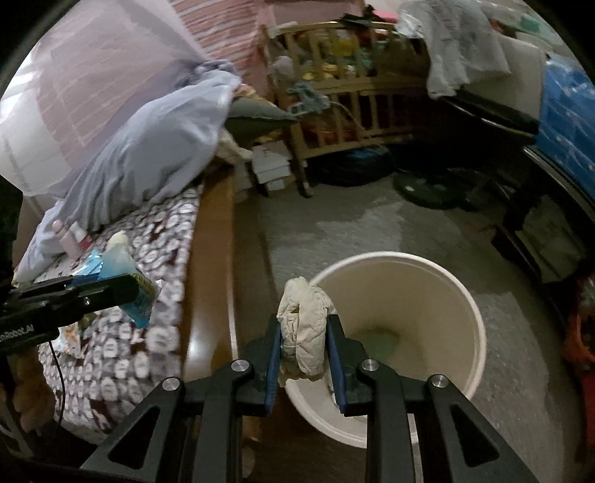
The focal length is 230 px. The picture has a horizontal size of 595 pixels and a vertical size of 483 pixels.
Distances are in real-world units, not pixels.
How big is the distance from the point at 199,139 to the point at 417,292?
47.5cm

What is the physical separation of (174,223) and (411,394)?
398mm

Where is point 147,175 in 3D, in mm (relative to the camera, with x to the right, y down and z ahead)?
(-309, -180, 366)

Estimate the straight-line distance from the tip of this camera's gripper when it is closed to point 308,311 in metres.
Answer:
0.021

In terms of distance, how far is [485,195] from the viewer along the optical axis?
81.0 cm

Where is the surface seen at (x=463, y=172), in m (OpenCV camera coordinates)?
(0.848, -0.472, 0.893)

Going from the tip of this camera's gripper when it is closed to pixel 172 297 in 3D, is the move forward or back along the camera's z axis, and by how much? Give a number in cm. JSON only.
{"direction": "forward", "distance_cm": 10.2}

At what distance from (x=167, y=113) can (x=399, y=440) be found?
515 millimetres

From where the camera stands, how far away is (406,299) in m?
0.372

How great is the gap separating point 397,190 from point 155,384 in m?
1.149

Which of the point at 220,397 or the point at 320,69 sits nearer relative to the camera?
the point at 220,397

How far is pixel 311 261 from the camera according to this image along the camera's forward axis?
84.8 cm

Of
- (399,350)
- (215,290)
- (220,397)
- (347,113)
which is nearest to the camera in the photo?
(220,397)

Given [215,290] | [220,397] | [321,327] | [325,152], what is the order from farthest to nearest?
[325,152] → [215,290] → [321,327] → [220,397]

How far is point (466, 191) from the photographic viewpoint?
2.770 ft

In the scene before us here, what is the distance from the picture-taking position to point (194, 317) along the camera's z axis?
22.9 centimetres

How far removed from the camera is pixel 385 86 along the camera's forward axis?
733mm

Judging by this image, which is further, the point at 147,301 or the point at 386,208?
the point at 386,208

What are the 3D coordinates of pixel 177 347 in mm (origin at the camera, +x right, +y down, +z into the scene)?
(-123, 85, 197)

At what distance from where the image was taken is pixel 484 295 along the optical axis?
1.913 feet

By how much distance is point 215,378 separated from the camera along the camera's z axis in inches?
2.70

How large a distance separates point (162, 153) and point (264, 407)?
1.514ft

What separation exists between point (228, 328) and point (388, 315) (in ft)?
1.084

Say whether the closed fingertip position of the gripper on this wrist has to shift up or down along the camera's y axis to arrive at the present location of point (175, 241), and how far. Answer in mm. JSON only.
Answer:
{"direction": "up", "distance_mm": 71}

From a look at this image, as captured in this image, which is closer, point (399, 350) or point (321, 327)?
point (321, 327)

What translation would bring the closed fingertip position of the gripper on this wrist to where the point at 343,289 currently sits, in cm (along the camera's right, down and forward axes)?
(6.8, 0.4, 22.8)

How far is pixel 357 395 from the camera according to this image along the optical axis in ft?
0.219
